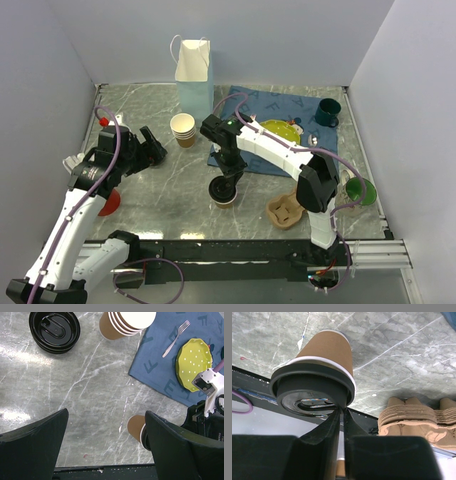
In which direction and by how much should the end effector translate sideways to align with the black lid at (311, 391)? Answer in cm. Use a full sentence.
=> Seen from the wrist camera, the black lid at (311, 391) is offset from the fingertips by 2.6 cm left.
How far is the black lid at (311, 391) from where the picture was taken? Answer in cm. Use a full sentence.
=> Relative to the camera, the black lid at (311, 391) sits at a depth of 12.4 cm.
